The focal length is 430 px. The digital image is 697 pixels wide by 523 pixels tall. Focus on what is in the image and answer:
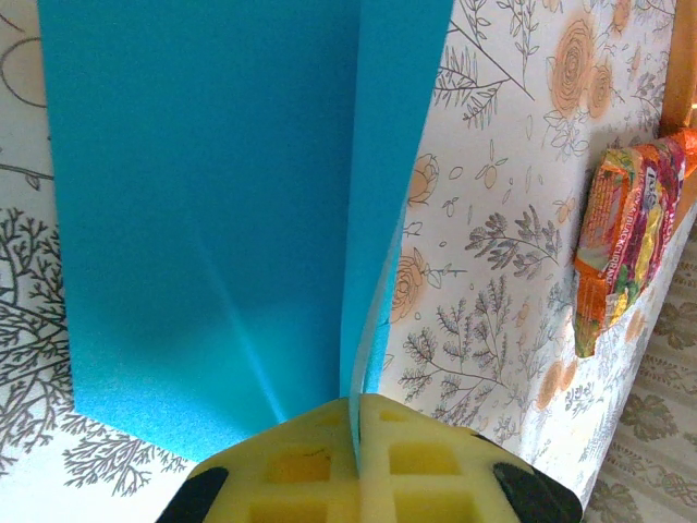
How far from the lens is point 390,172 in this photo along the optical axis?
127mm

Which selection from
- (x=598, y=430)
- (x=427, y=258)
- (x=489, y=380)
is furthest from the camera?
(x=598, y=430)

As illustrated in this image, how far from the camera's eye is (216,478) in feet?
0.201

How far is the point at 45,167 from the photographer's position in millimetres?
75

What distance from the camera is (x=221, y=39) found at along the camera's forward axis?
0.088 m

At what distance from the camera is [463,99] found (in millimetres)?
150

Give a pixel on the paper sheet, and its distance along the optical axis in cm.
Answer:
(219, 195), 9.6 cm

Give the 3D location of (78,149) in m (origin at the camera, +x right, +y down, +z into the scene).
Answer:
(-0.050, -0.020, 0.077)

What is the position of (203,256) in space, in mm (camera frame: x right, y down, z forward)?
(-34, -1, 97)

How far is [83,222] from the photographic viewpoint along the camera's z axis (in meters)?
0.080

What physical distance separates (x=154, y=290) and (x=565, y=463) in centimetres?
46.7

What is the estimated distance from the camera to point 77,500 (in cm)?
9.5

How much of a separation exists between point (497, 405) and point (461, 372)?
0.065 metres

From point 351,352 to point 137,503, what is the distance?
0.226 ft

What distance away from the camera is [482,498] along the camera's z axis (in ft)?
0.183

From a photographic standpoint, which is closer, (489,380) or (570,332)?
(489,380)

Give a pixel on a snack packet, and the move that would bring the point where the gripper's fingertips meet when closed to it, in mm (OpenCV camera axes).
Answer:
(621, 240), offset (158, -47, 155)

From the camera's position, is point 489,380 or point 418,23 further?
point 489,380

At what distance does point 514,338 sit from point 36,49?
240mm
